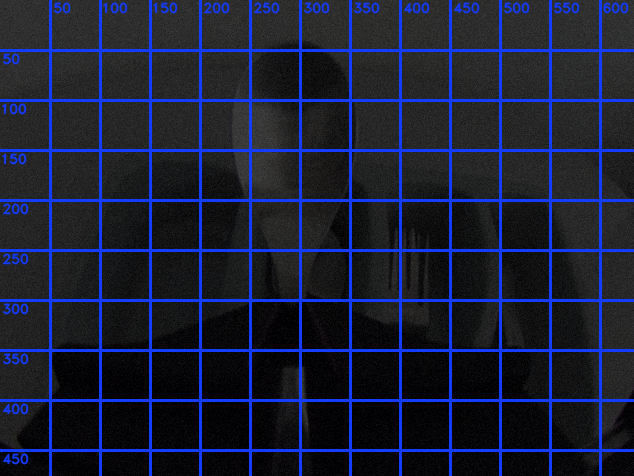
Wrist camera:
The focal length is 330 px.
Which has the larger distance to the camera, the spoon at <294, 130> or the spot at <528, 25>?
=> the spot at <528, 25>
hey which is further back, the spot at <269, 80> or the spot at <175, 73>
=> the spot at <175, 73>
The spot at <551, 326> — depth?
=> 16.3 cm
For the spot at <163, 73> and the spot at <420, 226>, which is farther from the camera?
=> the spot at <163, 73>
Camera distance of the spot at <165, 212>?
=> 19.5 cm
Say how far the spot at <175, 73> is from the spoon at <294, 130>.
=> 33.0 cm
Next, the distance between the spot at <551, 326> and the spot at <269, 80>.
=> 20.6 cm
